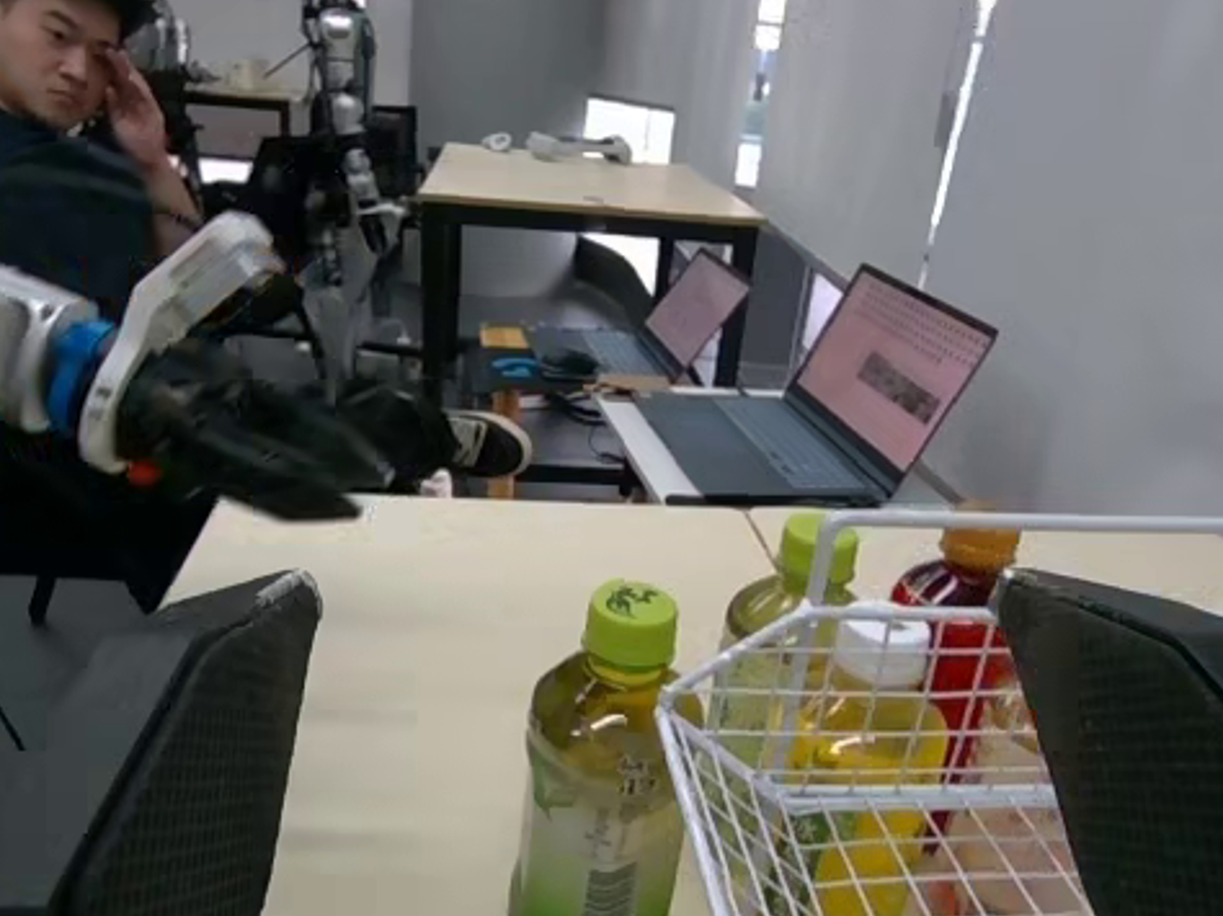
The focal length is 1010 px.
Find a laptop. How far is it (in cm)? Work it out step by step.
Pixel: (896, 354)
Endpoints: (697, 487), (980, 323)
Span in pixels = sqrt((980 - 697)^2 + (487 - 323)^2) = 327 px
Physical span: about 33.4 cm
Depth = focal length * physical span / span in pixels = 1010 * 33.4 / 327 = 103.2 cm
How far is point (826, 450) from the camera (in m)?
1.153
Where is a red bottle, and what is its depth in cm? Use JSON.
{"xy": [930, 587], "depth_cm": 41.5}
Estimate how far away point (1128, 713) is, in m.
0.081
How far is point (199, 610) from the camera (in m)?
0.082
